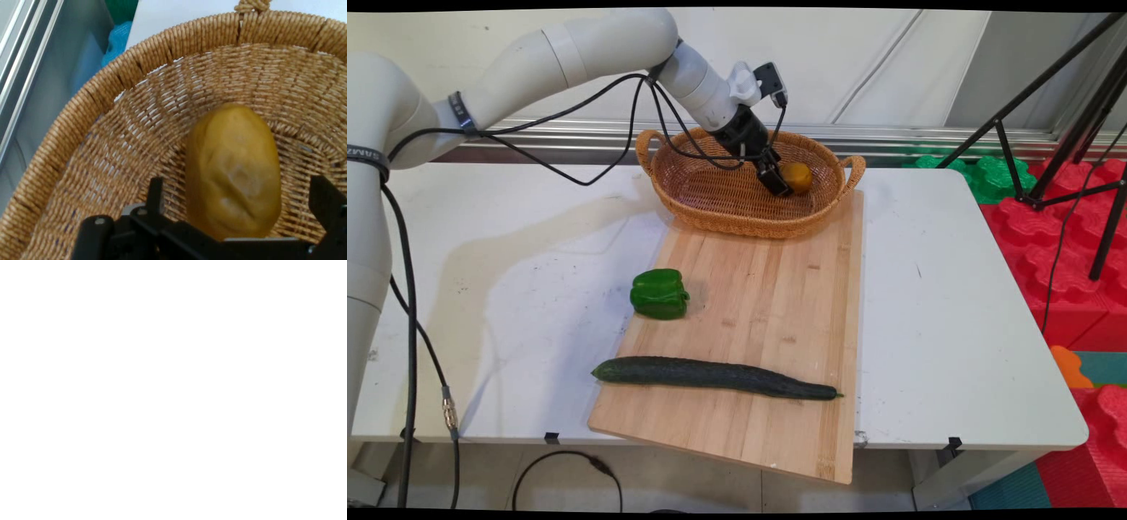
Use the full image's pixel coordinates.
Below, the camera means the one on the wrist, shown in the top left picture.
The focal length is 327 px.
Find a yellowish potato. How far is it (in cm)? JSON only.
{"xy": [235, 167], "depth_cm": 18.1}
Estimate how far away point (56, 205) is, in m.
0.200
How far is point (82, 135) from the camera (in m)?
0.204
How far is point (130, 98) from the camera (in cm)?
21.9
